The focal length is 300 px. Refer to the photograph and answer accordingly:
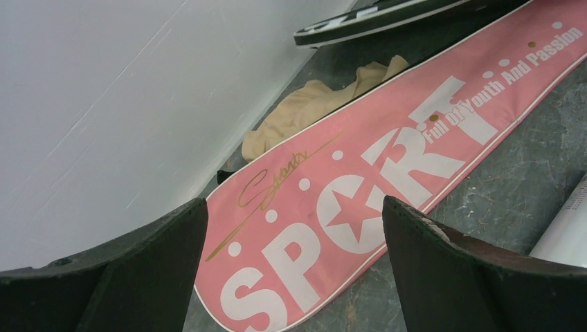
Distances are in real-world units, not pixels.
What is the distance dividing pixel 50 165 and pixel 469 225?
1.906 feet

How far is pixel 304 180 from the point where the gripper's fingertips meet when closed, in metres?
0.28

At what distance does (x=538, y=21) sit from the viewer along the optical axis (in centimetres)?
38.7

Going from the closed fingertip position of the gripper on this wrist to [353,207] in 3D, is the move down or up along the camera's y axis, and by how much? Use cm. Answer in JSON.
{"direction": "down", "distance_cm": 3.4}

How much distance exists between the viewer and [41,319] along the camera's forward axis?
54mm

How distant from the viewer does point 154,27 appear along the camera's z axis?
17.68 inches

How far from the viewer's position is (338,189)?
40.4cm

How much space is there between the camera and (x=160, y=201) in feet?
1.91

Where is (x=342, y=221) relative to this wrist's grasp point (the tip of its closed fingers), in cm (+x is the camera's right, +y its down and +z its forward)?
(5.9, 5.2, 24.0)

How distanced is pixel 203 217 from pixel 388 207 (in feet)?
0.28

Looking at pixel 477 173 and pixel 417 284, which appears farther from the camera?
pixel 477 173

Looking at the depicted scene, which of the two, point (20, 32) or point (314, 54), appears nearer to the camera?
point (20, 32)

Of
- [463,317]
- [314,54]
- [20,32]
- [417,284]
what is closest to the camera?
[463,317]

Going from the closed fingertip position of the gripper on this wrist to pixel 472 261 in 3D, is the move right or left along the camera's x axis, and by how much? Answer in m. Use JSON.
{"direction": "right", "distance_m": 0.045}

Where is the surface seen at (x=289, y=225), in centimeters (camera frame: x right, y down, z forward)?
(-1.2, 8.1, 41.5)

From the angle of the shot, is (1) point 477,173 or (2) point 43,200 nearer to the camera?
(1) point 477,173

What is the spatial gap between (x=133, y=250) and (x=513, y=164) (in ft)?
1.38

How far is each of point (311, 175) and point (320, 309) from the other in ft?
0.57

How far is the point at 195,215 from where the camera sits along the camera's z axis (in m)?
0.13

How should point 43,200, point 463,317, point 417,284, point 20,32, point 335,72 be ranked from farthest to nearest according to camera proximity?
point 335,72, point 43,200, point 20,32, point 417,284, point 463,317

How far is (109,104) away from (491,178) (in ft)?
1.80

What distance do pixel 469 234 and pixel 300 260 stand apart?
210 millimetres

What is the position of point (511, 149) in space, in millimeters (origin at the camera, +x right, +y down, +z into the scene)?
(269, -23, 373)

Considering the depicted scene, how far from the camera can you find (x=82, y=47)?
1.325ft

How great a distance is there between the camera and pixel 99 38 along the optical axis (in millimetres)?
411

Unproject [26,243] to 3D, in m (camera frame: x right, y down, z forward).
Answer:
(-0.420, 0.118, 0.459)

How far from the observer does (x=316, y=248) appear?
0.39 metres
